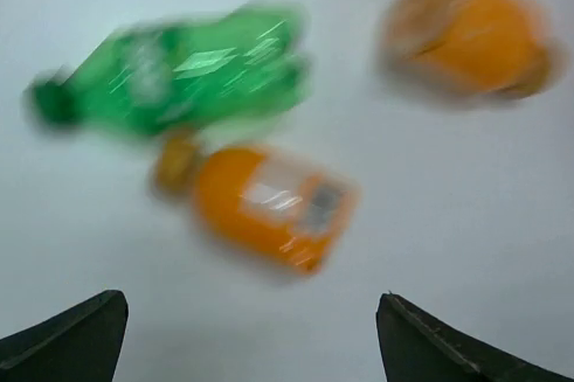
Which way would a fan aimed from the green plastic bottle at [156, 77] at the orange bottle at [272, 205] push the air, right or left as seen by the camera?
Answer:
right
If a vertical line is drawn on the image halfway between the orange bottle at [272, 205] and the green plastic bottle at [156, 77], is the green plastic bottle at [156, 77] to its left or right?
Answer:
left
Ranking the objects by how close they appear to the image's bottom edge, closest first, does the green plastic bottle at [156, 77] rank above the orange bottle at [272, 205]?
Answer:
no
